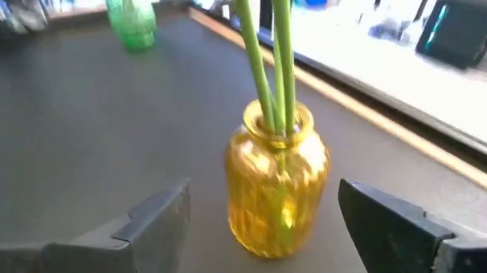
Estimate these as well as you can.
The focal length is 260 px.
Operator: Pushing the green vase located at (131, 13) in a straight line until it touches the yellow vase located at (277, 165): which way does the green vase located at (131, 13) travel in the camera's view, left or right?
(A) right
(B) left
Robot: (A) right
Operator: If the wrist rolled 180 degrees so the camera is upside down, would the yellow vase located at (277, 165) show up to the right or left of the green vase located at (131, 13)?
(A) left
(B) right
Robot: (A) left
Operator: Suppose a cable pulls the green vase located at (131, 13) and the yellow vase located at (277, 165) toward the lens at the same speed. Does the yellow vase located at (277, 165) arrive first?
(A) yes
(B) no
Robot: (A) yes
